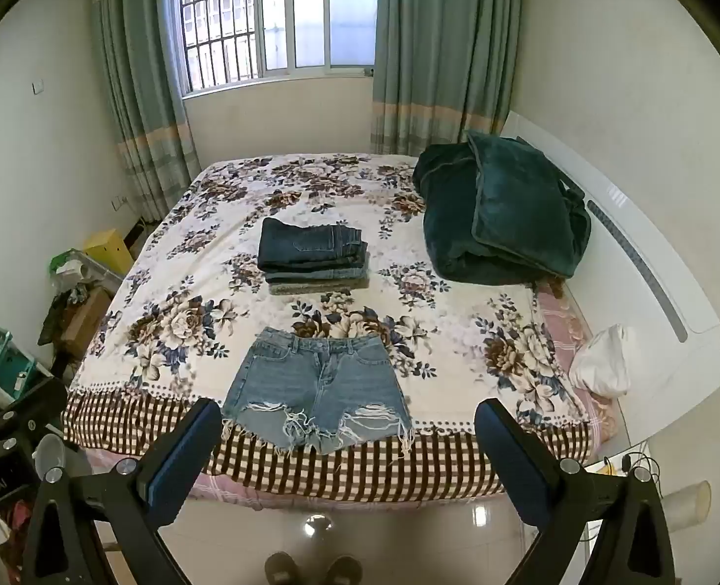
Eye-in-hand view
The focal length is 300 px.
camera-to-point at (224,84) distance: 160.1 centimetres
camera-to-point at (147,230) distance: 201.1 centimetres
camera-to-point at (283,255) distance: 84.0 centimetres
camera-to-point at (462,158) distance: 107.9 centimetres
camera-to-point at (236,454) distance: 57.8 centimetres
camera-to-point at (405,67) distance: 138.2 centimetres
